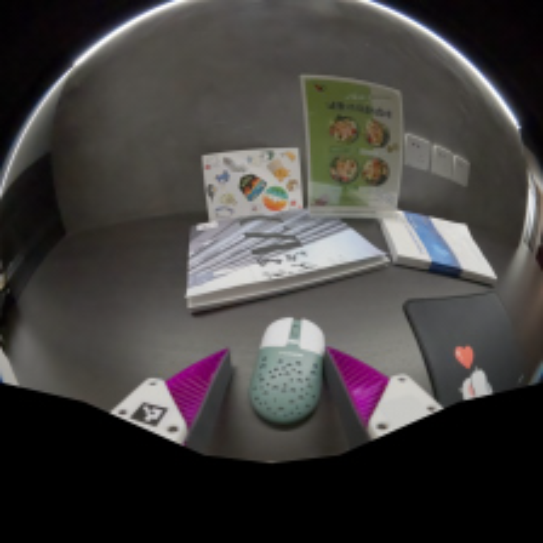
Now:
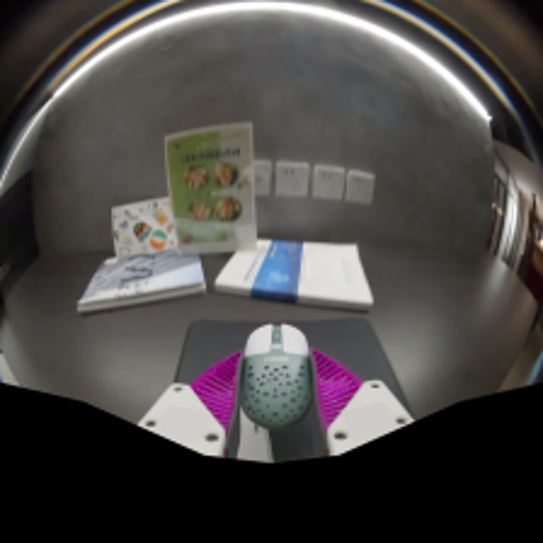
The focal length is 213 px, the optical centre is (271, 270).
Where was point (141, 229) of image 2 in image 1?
[251, 184]
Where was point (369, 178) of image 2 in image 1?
[466, 163]
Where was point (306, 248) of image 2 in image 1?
[434, 222]
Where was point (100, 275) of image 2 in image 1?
[201, 246]
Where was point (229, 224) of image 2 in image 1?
[374, 188]
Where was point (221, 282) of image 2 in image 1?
[402, 253]
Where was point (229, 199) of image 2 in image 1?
[378, 162]
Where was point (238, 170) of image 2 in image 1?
[389, 133]
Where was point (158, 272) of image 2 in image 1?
[309, 240]
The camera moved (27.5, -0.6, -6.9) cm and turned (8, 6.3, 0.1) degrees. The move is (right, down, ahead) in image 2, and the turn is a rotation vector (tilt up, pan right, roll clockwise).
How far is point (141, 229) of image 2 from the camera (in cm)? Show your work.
Same point in image 1: (251, 184)
Lens distortion: too large to triangulate
Depth by eye ≈ 50.7 cm
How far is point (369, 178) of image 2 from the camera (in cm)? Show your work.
Same point in image 1: (466, 163)
Lens distortion: too large to triangulate
Depth by eye ≈ 52.8 cm
